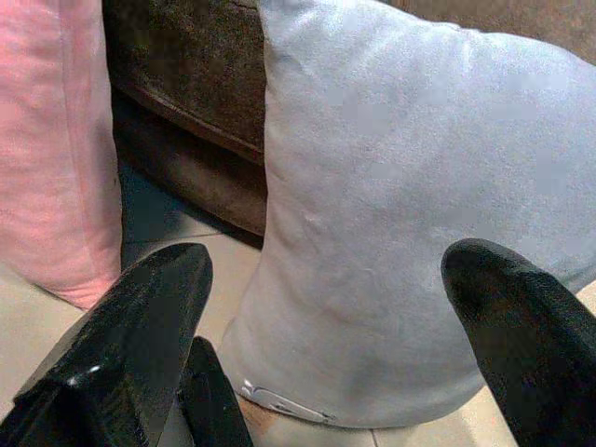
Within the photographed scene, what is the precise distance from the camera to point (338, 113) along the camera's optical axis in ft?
0.543

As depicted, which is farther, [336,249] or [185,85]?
[185,85]

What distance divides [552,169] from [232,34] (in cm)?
21.4

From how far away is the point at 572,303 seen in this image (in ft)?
0.222

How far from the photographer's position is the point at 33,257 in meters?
0.363

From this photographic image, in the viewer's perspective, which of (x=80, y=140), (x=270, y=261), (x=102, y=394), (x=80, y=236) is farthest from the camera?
(x=80, y=236)

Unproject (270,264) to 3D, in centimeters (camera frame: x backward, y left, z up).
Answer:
(-25.1, 2.1, -2.6)

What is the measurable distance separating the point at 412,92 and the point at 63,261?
37.1 cm

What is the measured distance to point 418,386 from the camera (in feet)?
0.823

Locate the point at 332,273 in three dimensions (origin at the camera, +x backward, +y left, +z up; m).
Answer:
(-0.208, -0.017, -0.026)

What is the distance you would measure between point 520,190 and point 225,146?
0.269 m

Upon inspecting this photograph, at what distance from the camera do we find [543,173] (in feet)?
0.516

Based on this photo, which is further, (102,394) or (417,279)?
(417,279)

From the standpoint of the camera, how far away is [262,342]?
293 millimetres

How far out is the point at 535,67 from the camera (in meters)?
0.154

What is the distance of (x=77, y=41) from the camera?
26.4 centimetres

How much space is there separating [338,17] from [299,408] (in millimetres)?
297

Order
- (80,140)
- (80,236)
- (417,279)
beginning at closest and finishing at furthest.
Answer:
1. (417,279)
2. (80,140)
3. (80,236)

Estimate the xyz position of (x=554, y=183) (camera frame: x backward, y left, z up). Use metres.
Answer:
(-0.158, -0.105, 0.017)

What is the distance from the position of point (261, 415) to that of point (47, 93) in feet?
1.165

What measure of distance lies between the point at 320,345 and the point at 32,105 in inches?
10.14

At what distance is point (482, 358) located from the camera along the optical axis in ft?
0.292

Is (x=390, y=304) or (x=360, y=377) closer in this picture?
(x=390, y=304)
